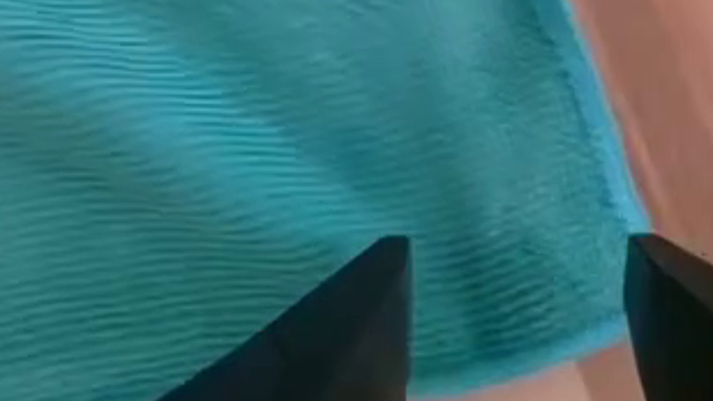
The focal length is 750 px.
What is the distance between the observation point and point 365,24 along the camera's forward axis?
0.368 ft

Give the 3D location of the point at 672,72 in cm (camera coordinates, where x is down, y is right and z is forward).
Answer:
(-2.1, 5.3, 11.7)

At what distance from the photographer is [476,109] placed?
111 mm

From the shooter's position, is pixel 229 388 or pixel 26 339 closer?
pixel 229 388

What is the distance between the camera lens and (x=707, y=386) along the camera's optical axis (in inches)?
3.01

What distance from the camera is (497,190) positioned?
0.111 m

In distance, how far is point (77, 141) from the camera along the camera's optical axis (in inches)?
4.59

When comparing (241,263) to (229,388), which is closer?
(229,388)

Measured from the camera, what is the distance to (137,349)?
0.397ft

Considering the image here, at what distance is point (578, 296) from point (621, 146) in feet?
0.086

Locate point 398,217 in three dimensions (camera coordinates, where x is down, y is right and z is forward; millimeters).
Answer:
(2, 7, 113)

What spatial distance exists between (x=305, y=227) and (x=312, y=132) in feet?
0.047

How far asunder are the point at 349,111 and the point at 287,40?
1.4cm

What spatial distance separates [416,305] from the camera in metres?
0.113

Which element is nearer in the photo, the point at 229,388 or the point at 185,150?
the point at 229,388

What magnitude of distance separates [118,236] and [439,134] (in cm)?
5.1

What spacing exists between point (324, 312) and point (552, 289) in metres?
0.044

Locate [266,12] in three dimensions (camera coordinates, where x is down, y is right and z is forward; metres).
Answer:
(-0.029, -0.013, 0.114)

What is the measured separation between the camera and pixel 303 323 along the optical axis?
0.078 meters

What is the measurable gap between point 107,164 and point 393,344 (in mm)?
54

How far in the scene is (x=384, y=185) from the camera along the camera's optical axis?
0.113 metres
